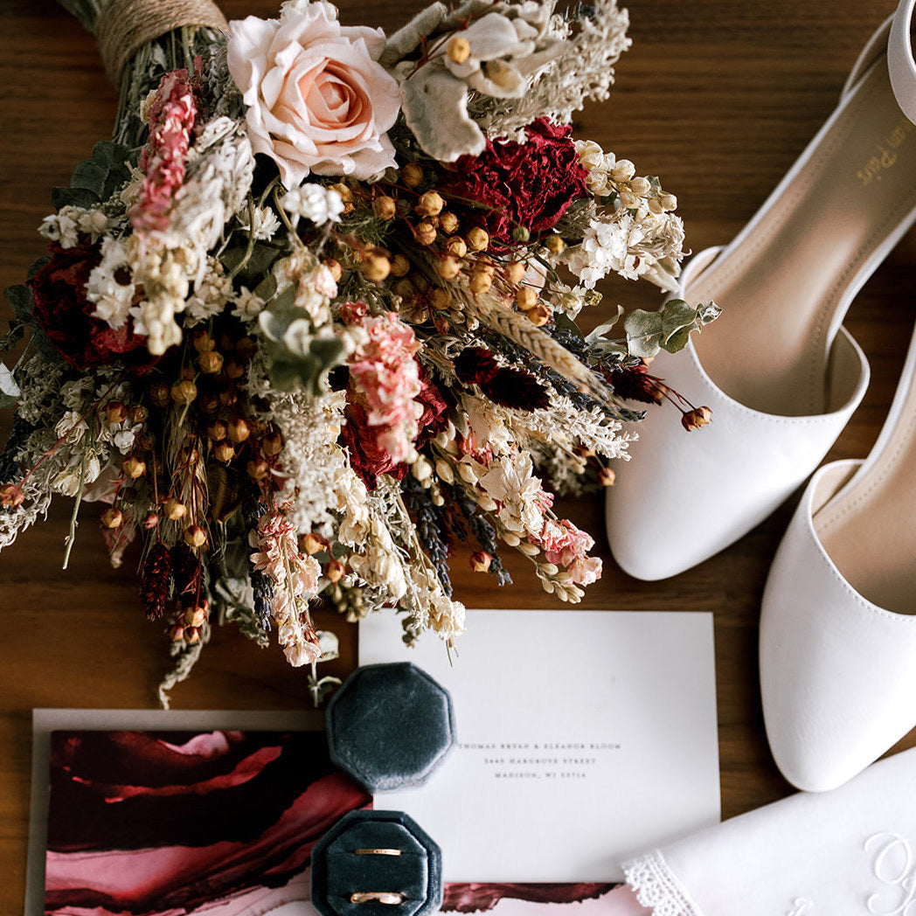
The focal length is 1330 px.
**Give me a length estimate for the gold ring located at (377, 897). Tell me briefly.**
Roughly 0.02 m.

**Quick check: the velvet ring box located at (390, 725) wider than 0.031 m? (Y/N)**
Y

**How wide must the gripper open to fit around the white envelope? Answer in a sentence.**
My estimate is 0.15 m.

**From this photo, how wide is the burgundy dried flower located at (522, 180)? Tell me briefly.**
The burgundy dried flower located at (522, 180): about 0.04 m.

